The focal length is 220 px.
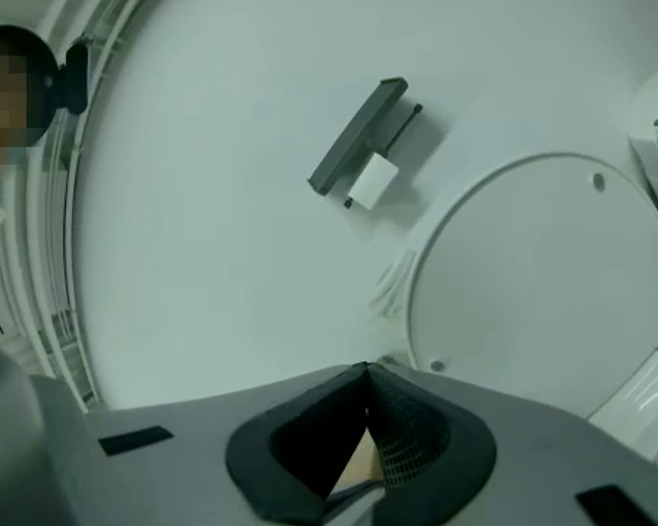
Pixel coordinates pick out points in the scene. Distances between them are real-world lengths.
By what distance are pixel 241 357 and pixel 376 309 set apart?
640 mm

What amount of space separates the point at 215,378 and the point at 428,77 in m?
1.191

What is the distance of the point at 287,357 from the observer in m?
0.665

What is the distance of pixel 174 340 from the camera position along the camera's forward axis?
844mm

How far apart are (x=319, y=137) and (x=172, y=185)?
532 millimetres

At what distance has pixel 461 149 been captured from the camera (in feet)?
1.313

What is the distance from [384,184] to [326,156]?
154mm

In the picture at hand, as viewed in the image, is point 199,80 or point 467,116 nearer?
point 467,116

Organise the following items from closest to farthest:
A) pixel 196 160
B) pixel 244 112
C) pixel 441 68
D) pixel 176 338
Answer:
1. pixel 441 68
2. pixel 244 112
3. pixel 196 160
4. pixel 176 338

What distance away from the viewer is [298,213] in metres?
0.548

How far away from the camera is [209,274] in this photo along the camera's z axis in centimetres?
68.5

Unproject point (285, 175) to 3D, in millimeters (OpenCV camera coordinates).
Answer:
(-112, -215, 535)

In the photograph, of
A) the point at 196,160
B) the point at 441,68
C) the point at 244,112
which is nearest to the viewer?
the point at 441,68

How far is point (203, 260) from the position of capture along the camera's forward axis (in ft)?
2.235

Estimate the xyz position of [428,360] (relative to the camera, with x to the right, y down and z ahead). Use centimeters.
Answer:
(11.9, 12.3, 24.4)

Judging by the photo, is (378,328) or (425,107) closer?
(425,107)

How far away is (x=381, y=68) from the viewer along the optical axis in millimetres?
406

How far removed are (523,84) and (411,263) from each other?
1.774 ft

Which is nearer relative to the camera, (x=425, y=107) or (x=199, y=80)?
(x=425, y=107)

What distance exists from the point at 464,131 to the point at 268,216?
51.9 cm

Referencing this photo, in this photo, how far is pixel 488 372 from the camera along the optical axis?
217mm

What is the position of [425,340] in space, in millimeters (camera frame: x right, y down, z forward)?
(113, 94, 242)

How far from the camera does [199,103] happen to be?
576 mm
